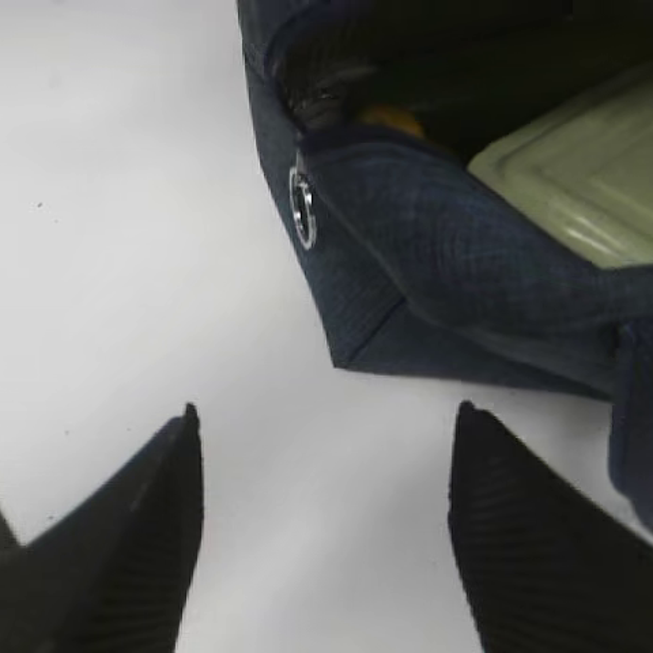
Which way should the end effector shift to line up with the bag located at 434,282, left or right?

right

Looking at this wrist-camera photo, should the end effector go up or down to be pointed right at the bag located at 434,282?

up

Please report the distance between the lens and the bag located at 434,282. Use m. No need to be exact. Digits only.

0.14

